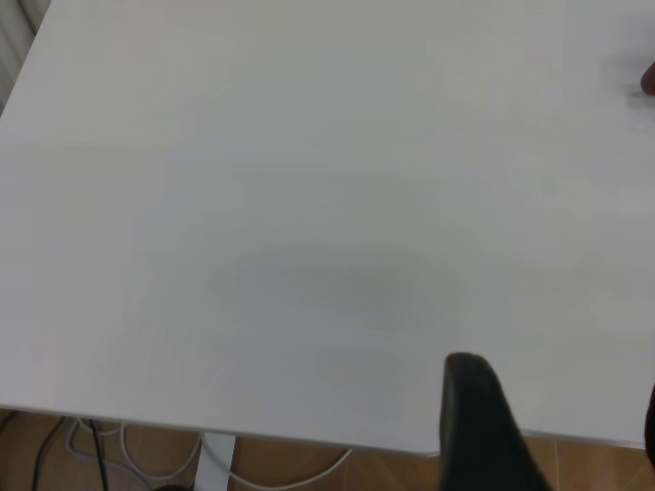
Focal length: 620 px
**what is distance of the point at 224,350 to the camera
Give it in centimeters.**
approx. 48 centimeters

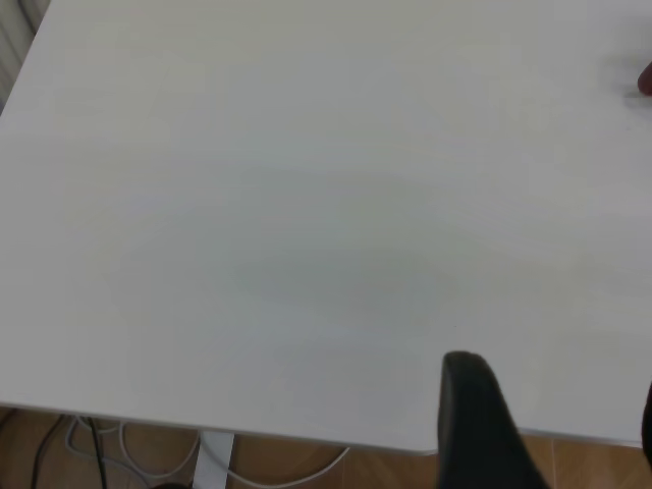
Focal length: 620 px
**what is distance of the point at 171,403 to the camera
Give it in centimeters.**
approx. 46 centimeters

